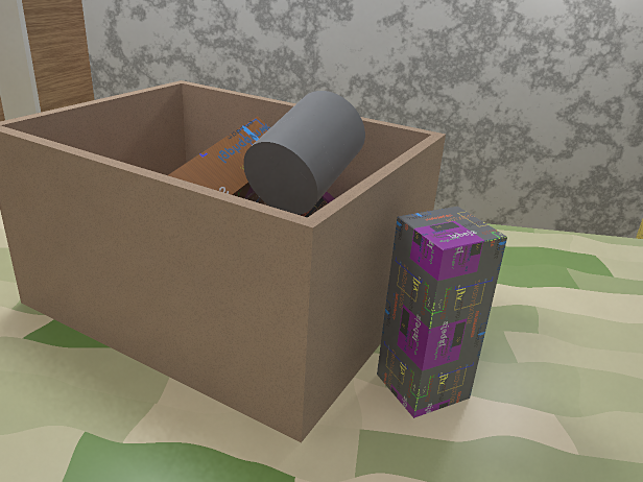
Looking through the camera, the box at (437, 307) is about 497 millimeters away.
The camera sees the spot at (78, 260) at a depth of 590 millimeters.
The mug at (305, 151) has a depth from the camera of 549 millimeters.
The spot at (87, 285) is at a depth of 600 millimeters.
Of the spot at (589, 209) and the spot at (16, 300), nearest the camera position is the spot at (16, 300).
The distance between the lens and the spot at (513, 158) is 1182 millimeters.
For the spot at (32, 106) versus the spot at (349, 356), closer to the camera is the spot at (349, 356).
